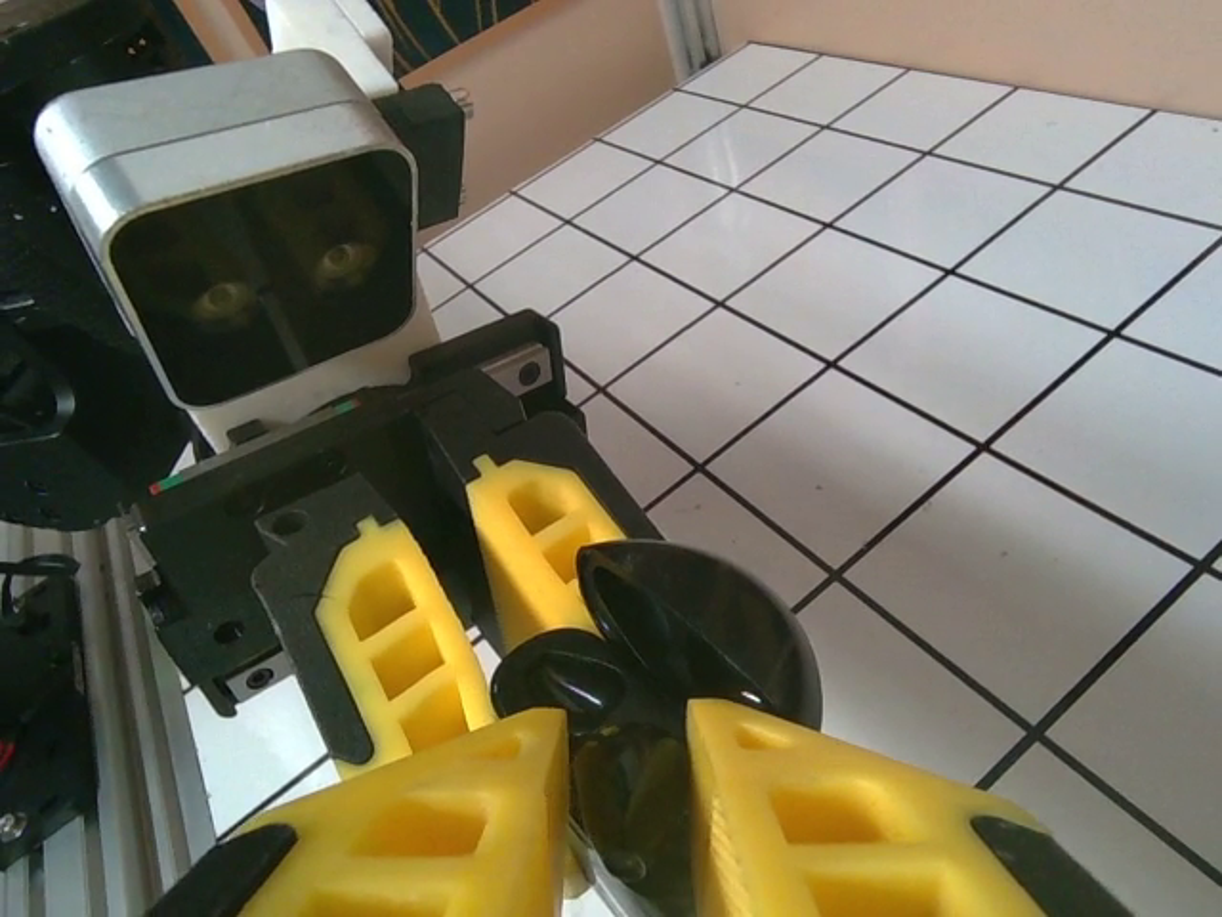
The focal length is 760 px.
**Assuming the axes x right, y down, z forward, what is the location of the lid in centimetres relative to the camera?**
(1.2, 2.2, 9.7)

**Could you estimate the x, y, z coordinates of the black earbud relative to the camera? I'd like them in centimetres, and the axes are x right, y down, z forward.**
(0.6, 3.9, 8.4)

